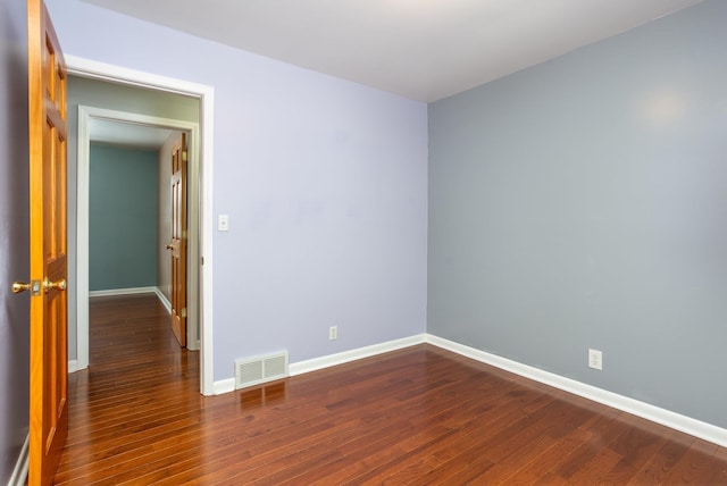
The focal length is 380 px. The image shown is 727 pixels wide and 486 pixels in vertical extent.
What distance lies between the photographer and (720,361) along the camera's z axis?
2164 millimetres

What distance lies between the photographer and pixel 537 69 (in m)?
2.99

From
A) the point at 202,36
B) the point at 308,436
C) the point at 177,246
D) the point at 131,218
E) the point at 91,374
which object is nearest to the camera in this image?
the point at 308,436

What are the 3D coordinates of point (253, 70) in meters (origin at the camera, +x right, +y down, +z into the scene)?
(-0.82, -1.29, 2.87)

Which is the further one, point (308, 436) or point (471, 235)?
point (471, 235)

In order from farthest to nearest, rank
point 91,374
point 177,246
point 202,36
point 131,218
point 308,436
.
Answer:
point 131,218, point 177,246, point 91,374, point 202,36, point 308,436

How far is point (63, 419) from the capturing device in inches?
79.3

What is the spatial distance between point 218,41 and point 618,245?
3.07 m

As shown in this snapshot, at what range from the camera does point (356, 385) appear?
291cm

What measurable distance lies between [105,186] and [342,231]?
5.23 metres

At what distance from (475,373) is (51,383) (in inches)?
109

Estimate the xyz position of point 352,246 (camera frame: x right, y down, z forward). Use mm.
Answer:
(-97, 36, 3469)

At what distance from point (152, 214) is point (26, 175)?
5422 millimetres

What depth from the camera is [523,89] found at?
310cm

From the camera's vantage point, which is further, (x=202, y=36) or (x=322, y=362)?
(x=322, y=362)

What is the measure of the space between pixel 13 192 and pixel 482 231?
124 inches

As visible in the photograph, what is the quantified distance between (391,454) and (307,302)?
147 cm

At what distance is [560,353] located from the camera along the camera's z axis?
9.46 feet

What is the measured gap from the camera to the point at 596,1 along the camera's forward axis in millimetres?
2148

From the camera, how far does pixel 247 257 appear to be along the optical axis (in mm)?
2883

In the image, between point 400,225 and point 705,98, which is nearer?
point 705,98

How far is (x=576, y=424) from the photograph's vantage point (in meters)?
2.35

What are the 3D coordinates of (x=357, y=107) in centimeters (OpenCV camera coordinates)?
(-6, -122, 345)
